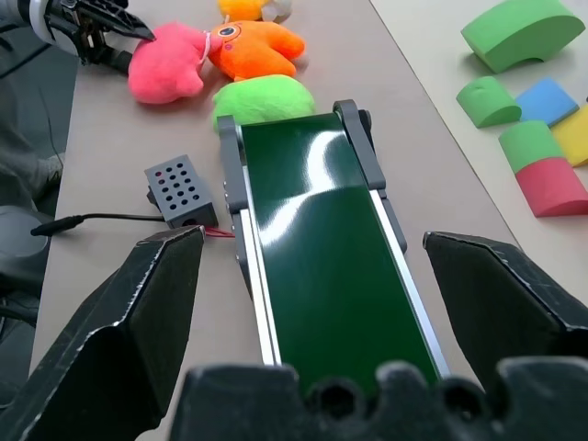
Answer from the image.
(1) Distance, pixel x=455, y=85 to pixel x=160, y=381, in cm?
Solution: They're about 44.3 cm apart.
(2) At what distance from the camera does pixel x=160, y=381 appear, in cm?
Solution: Approximately 6.8 cm.
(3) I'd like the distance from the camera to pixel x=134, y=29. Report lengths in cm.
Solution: 38.3 cm or so.
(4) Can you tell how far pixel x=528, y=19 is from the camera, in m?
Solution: Pixel x=528, y=19 sits about 0.382 m away.
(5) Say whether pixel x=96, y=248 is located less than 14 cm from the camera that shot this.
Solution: No
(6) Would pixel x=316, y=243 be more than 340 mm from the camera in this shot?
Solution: No
